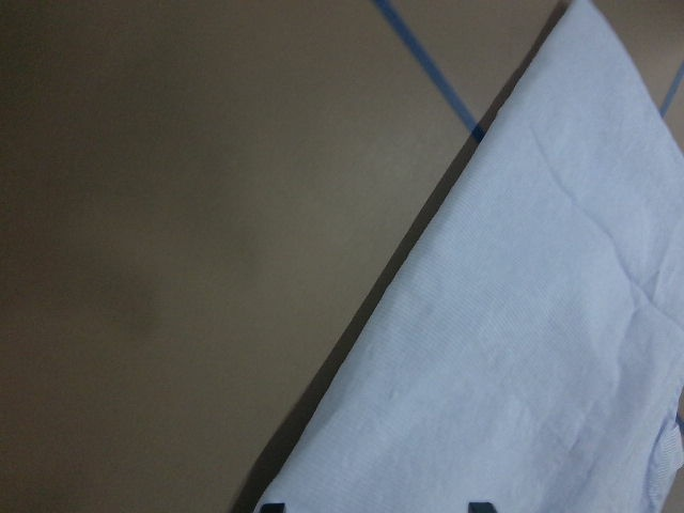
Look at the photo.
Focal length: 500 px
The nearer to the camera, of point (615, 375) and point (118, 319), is point (118, 319).
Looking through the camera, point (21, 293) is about 19.3 cm away.
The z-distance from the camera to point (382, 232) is 28.7 cm.
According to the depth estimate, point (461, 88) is 32.0 cm from the camera.
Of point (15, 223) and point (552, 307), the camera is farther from point (552, 307).
